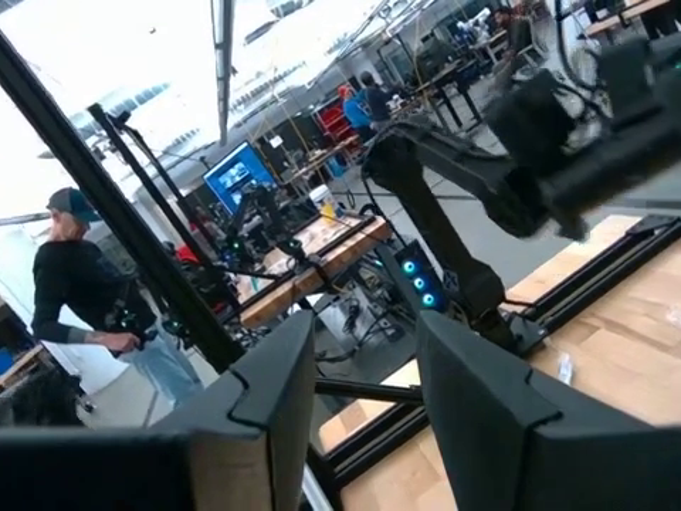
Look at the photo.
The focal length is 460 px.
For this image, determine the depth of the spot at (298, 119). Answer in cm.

526.7 cm

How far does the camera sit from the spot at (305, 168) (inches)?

209.4 in

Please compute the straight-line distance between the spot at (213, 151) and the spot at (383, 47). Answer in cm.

235.0 cm

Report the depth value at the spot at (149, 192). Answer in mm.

1926 mm

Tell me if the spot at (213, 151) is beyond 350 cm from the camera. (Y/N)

Y

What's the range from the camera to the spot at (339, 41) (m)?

5.297 m

